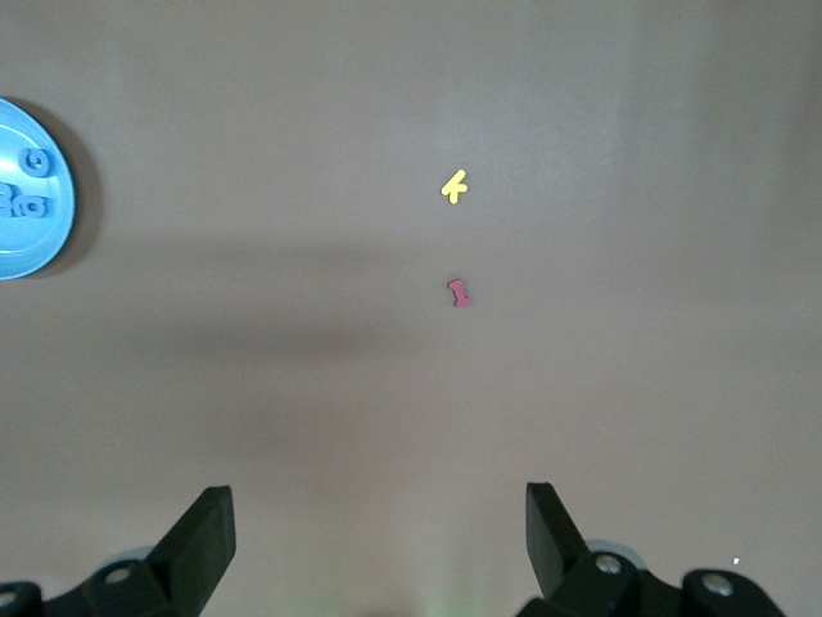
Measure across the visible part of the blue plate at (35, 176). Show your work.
True size ≈ 15.6 cm
Edge pixels: (37, 124), (37, 269)
Size in the image = 269 - 124 = 145 px
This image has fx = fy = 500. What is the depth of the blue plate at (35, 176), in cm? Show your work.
Depth = focal length * true size / size in the image = 500 * 15.6 / 145 = 53.8 cm
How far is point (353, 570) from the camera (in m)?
0.663
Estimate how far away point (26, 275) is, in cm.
57.1
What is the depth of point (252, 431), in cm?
61.6
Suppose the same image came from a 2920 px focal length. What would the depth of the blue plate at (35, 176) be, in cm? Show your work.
Depth = focal length * true size / size in the image = 2920 * 15.6 / 145 = 314.2 cm
